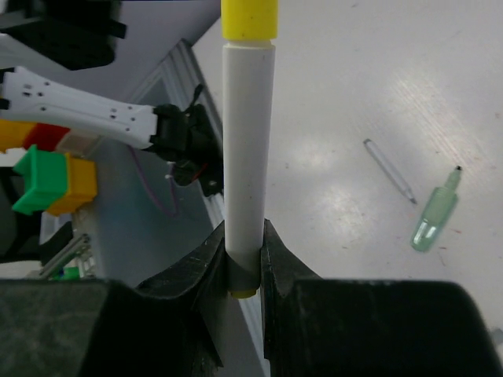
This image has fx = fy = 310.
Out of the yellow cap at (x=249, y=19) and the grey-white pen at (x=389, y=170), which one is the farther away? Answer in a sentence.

Of the yellow cap at (x=249, y=19) and the grey-white pen at (x=389, y=170), the more distant from the viewpoint is the grey-white pen.

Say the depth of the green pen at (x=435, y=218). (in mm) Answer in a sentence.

The depth of the green pen at (x=435, y=218) is 383mm.

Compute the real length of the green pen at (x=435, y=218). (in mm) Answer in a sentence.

Lengthwise, the green pen at (x=435, y=218) comes in at around 117mm.

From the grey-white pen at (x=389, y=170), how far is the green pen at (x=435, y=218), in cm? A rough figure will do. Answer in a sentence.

The distance separating the grey-white pen at (x=389, y=170) and the green pen at (x=435, y=218) is roughly 9cm.

